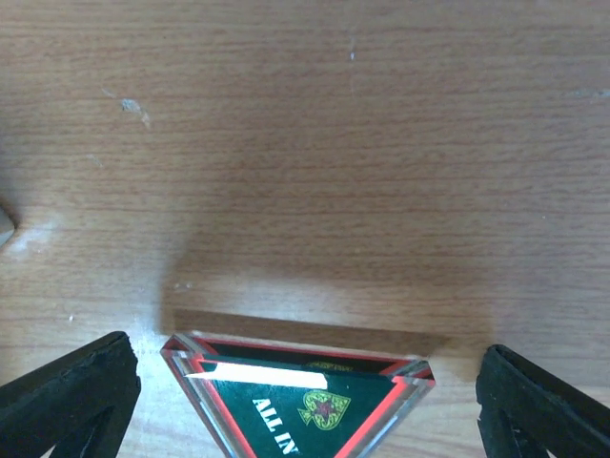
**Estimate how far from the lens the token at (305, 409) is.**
Roughly 0.100 m from the viewpoint.

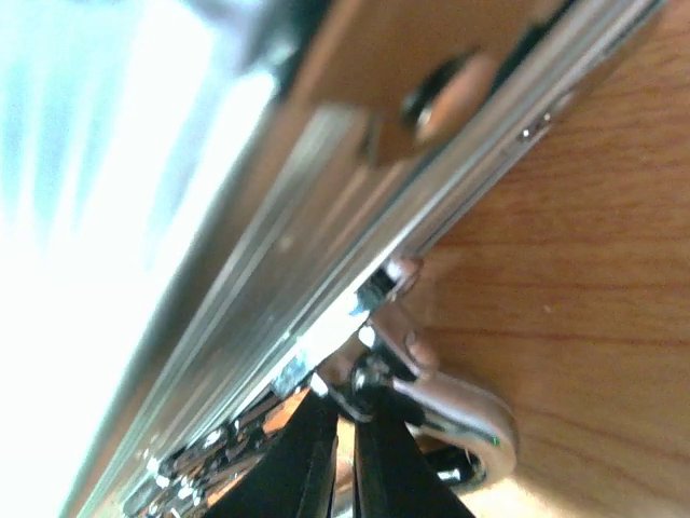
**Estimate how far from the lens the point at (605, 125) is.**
Roughly 0.060 m from the viewpoint.

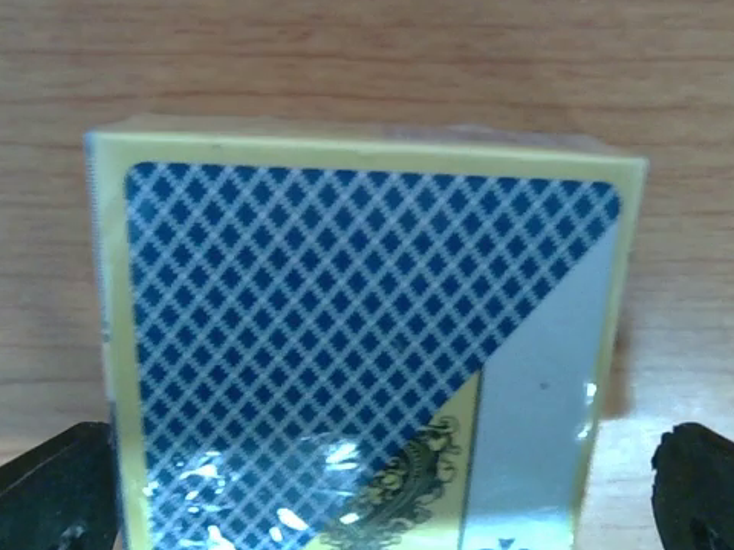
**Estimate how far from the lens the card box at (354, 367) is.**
Roughly 0.076 m from the viewpoint.

